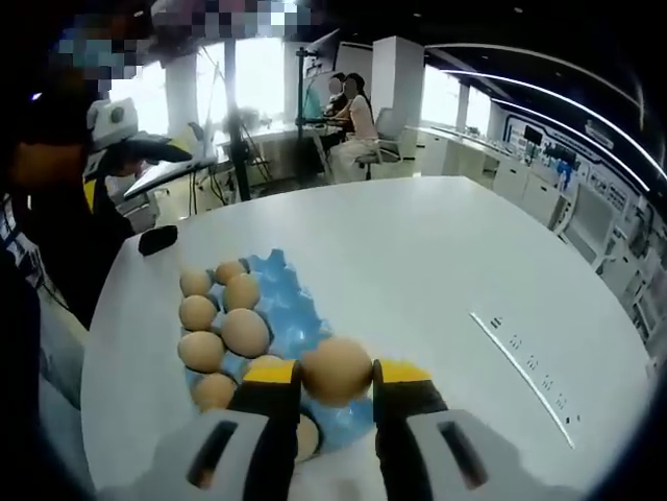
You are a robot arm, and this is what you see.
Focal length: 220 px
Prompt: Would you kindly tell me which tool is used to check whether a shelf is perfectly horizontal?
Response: A spirit level

Prompt: What distance separates pixel (x=503, y=360) from the camera (cm)?
Response: roughly 18.2 cm

Prompt: How do the blue egg tray at (x=303, y=314) and pixel (x=200, y=183) compare, which is closer to the camera?
Response: the blue egg tray at (x=303, y=314)

Prompt: Depth ordering question: the white desk at (x=437, y=271) in front of pixel (x=371, y=350) relative to the camera? Yes or no?
Response: no

Prompt: Compared with pixel (x=271, y=257), is pixel (x=228, y=334) closer to the camera? Yes or no?
Response: yes

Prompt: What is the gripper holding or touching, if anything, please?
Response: It is holding a brown egg between its fingers.

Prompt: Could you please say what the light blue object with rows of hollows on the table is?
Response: An egg tray

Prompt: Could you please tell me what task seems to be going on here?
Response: Eggs seem to be being moved into or out of a tray.

